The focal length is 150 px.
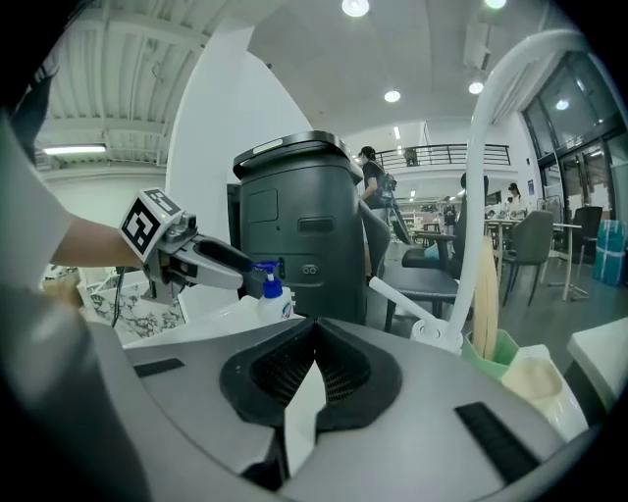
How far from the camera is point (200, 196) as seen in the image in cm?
48.3

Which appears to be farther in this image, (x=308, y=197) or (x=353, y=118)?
(x=353, y=118)

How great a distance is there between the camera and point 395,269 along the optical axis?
823 mm

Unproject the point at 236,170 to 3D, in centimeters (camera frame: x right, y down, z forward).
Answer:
(-35.3, -34.0, 57.8)

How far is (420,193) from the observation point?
14.884ft

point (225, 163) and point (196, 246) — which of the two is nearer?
point (196, 246)

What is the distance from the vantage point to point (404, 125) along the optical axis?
3974mm

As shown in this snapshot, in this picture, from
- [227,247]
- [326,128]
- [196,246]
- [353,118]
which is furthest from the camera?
[326,128]

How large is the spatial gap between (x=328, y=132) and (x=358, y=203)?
0.296 metres

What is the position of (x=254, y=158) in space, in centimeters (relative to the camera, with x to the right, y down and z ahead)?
(-24.1, -34.7, 51.3)

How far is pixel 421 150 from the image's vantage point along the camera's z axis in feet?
13.437

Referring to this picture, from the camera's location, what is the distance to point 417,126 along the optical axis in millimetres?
3810

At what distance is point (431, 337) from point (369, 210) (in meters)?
0.567

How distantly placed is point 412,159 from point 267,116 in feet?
17.011

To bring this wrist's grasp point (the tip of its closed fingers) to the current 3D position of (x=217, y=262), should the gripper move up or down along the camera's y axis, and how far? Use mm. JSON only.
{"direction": "up", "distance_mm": 30}

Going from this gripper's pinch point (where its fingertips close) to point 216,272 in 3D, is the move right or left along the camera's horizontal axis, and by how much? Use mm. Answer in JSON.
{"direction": "left", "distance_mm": 124}

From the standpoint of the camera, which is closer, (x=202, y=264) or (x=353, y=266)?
(x=202, y=264)

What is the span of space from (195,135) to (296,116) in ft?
9.281

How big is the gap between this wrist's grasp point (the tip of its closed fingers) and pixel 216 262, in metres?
0.155

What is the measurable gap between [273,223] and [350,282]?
37.7 centimetres

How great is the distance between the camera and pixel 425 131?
375.7cm

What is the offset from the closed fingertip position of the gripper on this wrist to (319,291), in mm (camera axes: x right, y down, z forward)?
(21, 119, 436)

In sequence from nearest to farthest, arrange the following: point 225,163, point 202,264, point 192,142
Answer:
1. point 202,264
2. point 192,142
3. point 225,163

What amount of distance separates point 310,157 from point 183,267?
51.0 centimetres

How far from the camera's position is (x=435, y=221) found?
399.1 centimetres

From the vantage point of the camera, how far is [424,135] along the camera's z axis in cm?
386.7

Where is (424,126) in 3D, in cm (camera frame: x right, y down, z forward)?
(385.4, -422.6, 368.6)
